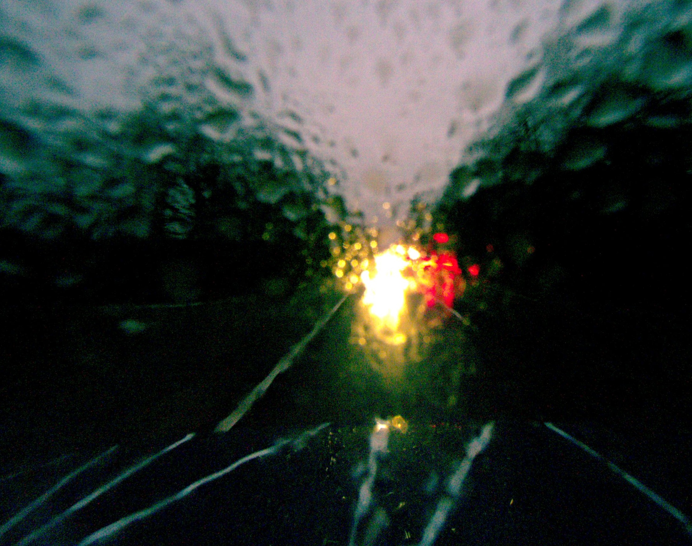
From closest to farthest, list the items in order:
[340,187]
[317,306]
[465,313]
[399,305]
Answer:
1. [465,313]
2. [399,305]
3. [317,306]
4. [340,187]

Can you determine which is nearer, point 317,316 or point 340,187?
point 317,316

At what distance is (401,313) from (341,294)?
19.4 ft

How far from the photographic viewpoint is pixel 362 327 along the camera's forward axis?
25.4 ft

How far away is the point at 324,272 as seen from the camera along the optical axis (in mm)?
44766

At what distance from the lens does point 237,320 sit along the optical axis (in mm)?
10344

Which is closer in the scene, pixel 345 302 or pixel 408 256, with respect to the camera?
pixel 345 302

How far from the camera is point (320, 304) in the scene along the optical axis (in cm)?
1264

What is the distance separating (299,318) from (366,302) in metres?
3.02

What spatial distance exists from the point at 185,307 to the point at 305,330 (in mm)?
10554

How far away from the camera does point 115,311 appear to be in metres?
17.7

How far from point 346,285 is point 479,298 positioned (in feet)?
31.7

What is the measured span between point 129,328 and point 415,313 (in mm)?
8858

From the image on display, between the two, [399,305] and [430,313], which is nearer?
[430,313]

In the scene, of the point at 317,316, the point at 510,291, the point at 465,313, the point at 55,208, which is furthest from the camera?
the point at 55,208

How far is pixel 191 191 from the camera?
2139 cm

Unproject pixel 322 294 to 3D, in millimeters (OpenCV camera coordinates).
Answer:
(-1030, 1056, 15933)

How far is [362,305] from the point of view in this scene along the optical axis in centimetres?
1134

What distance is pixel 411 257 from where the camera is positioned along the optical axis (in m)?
48.6

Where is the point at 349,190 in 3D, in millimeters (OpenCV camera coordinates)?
(847, -14143, 55229)

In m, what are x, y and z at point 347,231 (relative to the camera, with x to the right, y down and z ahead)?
(0.70, -10.02, 76.84)

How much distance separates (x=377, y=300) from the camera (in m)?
12.4

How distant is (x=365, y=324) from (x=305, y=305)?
4.70 m
